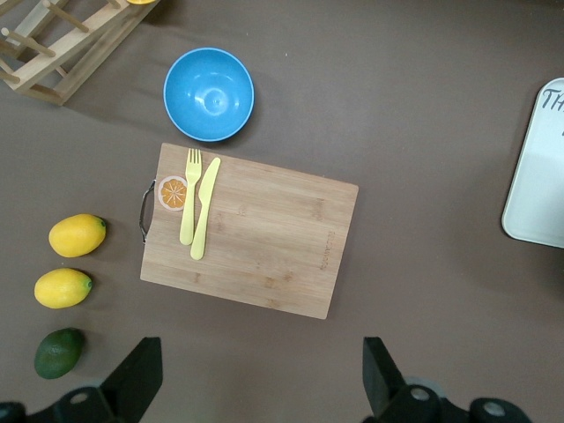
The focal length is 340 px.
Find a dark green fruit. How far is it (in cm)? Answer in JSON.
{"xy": [59, 352], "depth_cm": 56.0}
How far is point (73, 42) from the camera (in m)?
0.477
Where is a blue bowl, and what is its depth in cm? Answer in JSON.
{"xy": [209, 95], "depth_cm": 53.9}
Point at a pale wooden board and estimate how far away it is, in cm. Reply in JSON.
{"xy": [264, 238], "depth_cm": 57.0}
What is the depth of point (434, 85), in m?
0.547
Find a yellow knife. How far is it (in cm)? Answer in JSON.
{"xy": [204, 207], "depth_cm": 55.9}
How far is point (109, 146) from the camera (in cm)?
56.2
